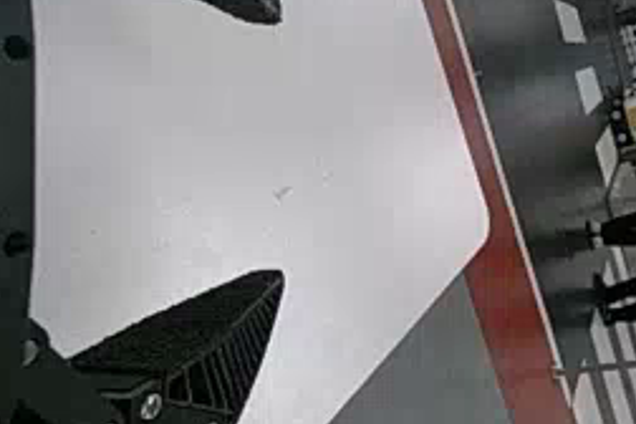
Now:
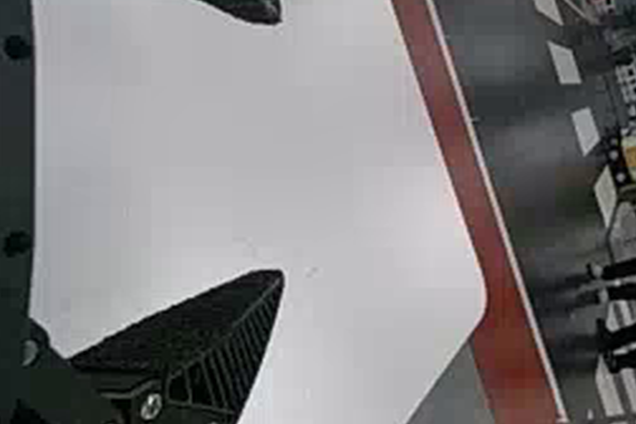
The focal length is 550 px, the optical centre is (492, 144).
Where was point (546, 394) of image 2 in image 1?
[543, 344]
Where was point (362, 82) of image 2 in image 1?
[375, 12]
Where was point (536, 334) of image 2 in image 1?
[535, 288]
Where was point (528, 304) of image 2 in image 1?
[528, 259]
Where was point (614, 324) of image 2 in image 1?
[611, 279]
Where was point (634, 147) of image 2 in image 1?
out of view
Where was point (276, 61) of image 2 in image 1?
out of view
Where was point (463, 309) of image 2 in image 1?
[469, 235]
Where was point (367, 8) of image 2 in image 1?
out of view
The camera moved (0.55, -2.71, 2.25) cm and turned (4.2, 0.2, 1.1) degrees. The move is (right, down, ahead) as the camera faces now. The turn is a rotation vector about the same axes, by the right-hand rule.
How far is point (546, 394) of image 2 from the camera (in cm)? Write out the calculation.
Same point in image 1: (543, 344)
Lens distortion: small
With the camera's turn undone = (543, 344) rotated by (-4.2, -0.2, -1.1) degrees = (547, 390)
Parallax in y = 390 - 394 = -4 px, too small to triangulate
Estimated depth: about 306.0 cm
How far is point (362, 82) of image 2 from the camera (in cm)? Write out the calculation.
Same point in image 1: (375, 12)
Lens distortion: small
With the camera's turn undone = (375, 12) rotated by (-4.2, -0.2, -1.1) degrees = (373, 56)
Parallax in y = 56 - 82 = -26 px
Pixels from centre = 56 - 144 = -88 px
Depth = (focal length * move down - pixels from centre * move ahead) / parallax = (550 * (-2.71) - (-88) * 2.25) / (-26) = (-1490.5 - (-198)) / (-26) = -1292.5 / (-26) = 49.7 cm
